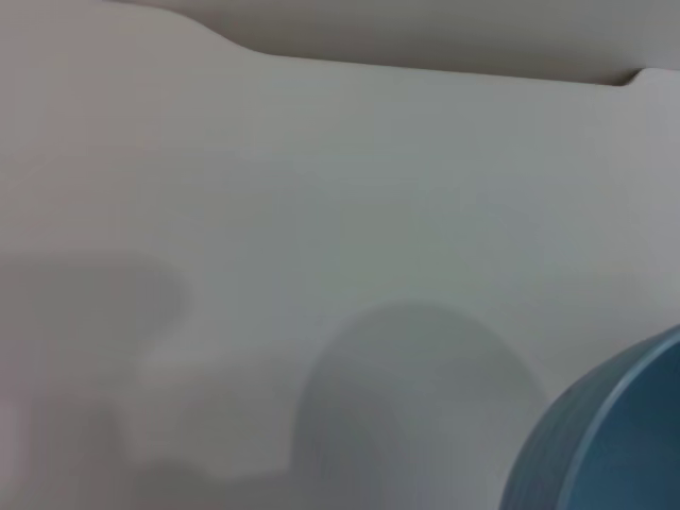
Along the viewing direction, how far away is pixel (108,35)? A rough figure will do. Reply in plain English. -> Roughly 31 cm from the viewpoint.
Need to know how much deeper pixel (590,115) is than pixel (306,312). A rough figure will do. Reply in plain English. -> Something like 17 cm.
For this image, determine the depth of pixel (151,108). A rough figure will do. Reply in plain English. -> It's 30 cm away.
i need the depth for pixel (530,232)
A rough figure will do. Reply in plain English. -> Somewhere near 37 cm.
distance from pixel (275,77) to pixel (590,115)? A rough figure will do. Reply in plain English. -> Straight line: 24 cm.
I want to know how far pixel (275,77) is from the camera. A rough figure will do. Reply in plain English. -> It's 35 cm away.
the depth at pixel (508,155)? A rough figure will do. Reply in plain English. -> Depth: 40 cm.
